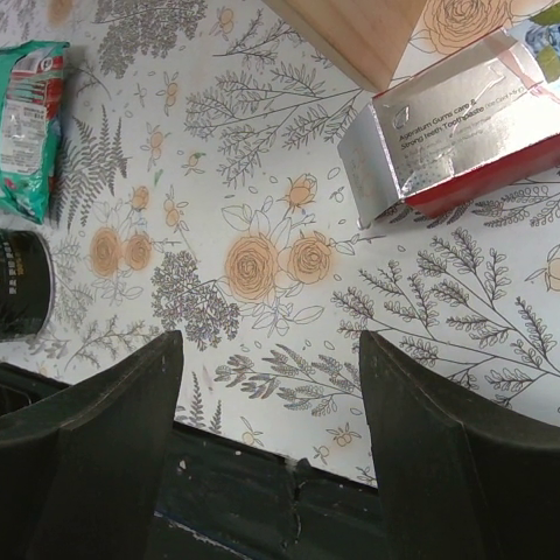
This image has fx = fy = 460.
Figure out whether the red-and-white box at column 495, row 116 lies left or right of the hand.
A) left B) right
B
How far off are the gripper fingertips from the green bag at column 18, row 123?
A) 35cm B) 61cm
A
how far till the fingertips are even with the red-and-white box at column 495, row 116
A) 7cm B) 12cm
A
